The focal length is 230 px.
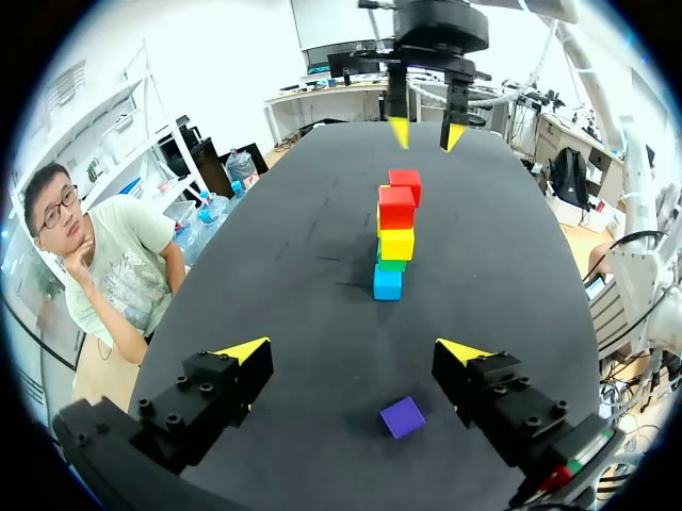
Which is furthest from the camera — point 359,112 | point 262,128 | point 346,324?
point 359,112

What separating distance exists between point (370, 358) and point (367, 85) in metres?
2.439

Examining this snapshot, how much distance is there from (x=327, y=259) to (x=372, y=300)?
0.091 m

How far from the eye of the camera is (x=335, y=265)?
0.995ft

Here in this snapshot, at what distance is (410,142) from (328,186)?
0.301 m

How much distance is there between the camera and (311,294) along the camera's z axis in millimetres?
279

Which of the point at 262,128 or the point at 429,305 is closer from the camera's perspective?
the point at 429,305

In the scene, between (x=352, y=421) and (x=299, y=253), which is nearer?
(x=352, y=421)

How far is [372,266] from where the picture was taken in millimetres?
295

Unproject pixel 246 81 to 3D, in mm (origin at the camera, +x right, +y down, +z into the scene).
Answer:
(-1267, -2169, 1844)

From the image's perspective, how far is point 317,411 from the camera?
0.614ft

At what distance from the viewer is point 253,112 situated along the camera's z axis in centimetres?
213.9

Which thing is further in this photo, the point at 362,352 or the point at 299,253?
the point at 299,253

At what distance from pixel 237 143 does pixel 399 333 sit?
271.1 centimetres

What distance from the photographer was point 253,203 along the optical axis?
1.434ft

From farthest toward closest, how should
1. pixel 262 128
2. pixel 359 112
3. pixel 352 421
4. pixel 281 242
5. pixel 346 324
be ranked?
pixel 359 112 → pixel 262 128 → pixel 281 242 → pixel 346 324 → pixel 352 421

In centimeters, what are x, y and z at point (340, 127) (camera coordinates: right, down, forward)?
(-3.9, -48.2, 71.0)

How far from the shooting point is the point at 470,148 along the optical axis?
0.504 m

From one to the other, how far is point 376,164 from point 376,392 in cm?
44.7

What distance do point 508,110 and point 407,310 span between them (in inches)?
113.85

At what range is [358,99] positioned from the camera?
2.469m

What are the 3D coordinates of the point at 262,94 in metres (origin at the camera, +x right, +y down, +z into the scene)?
(-1.147, -2.152, 2.148)

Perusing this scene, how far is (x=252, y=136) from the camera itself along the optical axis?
2.270 m
